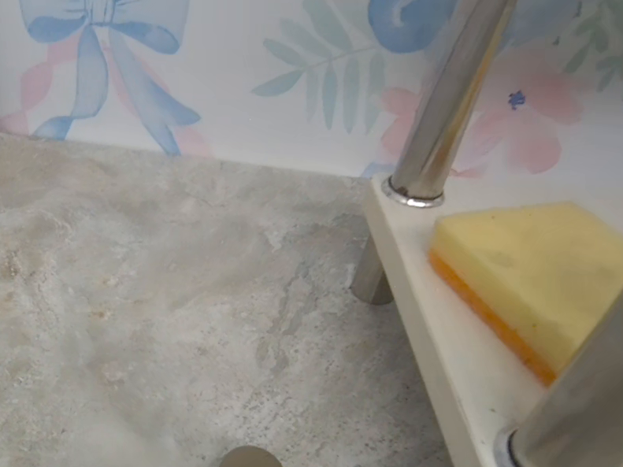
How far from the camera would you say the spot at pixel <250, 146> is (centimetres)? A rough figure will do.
Roughly 49 centimetres from the viewpoint.
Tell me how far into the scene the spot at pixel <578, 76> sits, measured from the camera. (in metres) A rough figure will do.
Estimated at 0.49 metres.
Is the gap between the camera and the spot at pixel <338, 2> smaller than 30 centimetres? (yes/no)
no
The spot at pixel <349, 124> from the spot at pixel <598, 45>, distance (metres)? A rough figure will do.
Estimated: 0.17 metres.
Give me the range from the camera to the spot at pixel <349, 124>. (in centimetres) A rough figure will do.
Close to 49 centimetres.
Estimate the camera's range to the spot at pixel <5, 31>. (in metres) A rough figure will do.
Looks like 0.43 metres.
